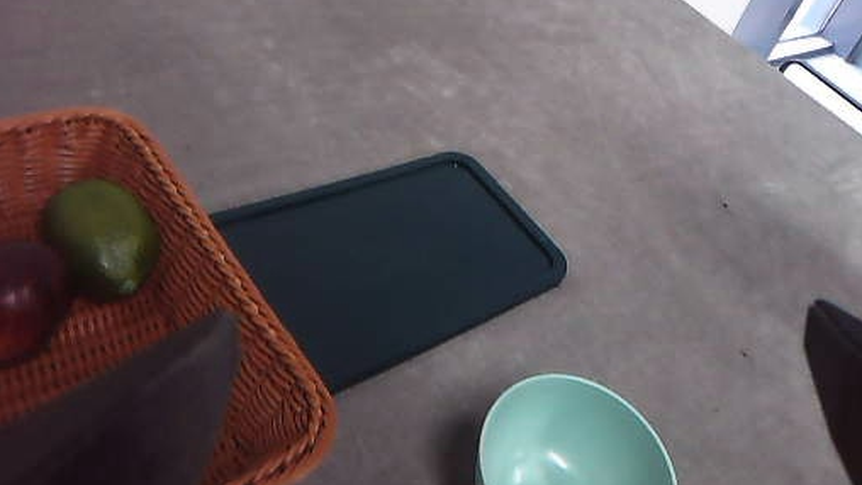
Figure out the length of the green fruit. A rough figure will do.
73 mm

Where along the depth axis is the red apple at 21,297, counting from the camera? A rough figure will do.
394 mm

